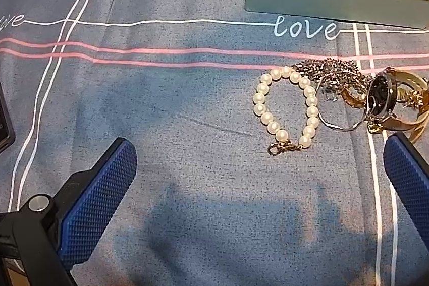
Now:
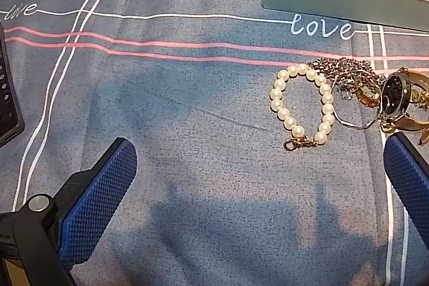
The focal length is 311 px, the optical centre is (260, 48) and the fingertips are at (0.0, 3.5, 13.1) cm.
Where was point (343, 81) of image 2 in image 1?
[328, 82]
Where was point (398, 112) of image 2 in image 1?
[385, 112]
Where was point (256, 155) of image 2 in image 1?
[239, 160]
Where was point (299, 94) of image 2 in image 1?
[283, 97]
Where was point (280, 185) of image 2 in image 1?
[264, 191]
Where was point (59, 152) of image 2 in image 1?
[48, 162]
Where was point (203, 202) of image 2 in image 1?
[187, 208]
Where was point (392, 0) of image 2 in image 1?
out of view
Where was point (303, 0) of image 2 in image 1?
[286, 1]
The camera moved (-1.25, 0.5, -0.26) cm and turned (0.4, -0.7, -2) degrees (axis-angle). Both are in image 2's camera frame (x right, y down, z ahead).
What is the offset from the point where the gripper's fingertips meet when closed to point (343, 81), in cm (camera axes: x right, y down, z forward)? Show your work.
Same point in image 1: (328, 82)
Lens distortion: too large to triangulate
Estimated depth ~ 27.1 cm
Right of the camera ~ 7.5 cm
Down from the camera ~ 2.9 cm
Offset = (right, down, depth) - fingertips = (7.5, 2.9, 27.1) - (0.0, 3.5, 13.1) = (7.5, -0.6, 14.0) cm
If I closed now, would that point be between the fingertips? no
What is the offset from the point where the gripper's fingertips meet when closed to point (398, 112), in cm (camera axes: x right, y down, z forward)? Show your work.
Same point in image 1: (385, 112)
Lens distortion: too large to triangulate
Estimated depth ~ 23.6 cm
Right of the camera ~ 11.5 cm
Down from the camera ~ 5.3 cm
Offset = (right, down, depth) - fingertips = (11.5, 5.3, 23.6) - (0.0, 3.5, 13.1) = (11.5, 1.8, 10.5) cm
If I closed now, would that point be between the fingertips? no
